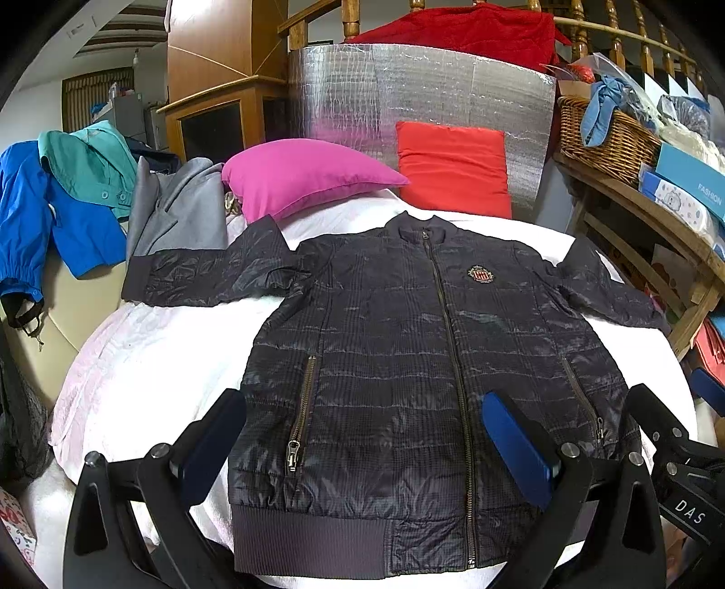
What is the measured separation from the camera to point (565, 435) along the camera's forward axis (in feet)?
0.658

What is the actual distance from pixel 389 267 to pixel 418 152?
572mm

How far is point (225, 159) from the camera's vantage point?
0.743m

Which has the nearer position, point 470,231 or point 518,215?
point 470,231

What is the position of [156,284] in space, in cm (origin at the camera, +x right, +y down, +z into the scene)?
(-38.7, -4.9, 41.5)

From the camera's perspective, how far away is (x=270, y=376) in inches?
10.92

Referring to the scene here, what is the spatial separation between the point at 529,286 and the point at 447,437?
30.2cm

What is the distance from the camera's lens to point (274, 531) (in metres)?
0.165

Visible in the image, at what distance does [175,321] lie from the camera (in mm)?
377

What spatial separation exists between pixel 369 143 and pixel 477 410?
94.1 cm

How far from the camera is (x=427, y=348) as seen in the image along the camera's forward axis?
30.8 cm

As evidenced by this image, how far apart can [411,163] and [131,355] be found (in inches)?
34.49

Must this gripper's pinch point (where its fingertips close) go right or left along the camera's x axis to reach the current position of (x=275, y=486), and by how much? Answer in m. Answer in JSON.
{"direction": "left", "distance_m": 0.074}

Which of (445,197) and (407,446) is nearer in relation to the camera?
(407,446)

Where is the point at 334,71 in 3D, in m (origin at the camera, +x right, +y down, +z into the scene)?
(-0.095, -0.808, 0.679)

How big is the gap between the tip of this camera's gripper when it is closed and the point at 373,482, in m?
0.121

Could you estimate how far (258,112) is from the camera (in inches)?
25.65

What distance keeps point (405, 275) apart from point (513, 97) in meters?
0.839

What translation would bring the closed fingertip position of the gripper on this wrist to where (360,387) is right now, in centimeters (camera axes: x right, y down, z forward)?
(-0.2, 4.2, 13.8)

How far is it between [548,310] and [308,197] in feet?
1.527

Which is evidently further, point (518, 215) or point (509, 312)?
point (518, 215)

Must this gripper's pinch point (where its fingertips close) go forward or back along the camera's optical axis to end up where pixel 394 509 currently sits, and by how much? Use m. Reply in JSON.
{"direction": "forward", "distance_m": 0.047}

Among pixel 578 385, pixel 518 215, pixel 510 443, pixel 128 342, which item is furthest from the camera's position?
pixel 518 215

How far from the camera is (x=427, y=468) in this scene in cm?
19.9

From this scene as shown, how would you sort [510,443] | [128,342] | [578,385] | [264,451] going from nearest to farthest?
[510,443] → [264,451] → [578,385] → [128,342]

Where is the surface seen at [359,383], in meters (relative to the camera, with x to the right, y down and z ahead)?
(-0.003, 0.073, 0.272)

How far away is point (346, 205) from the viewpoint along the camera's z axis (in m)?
0.588
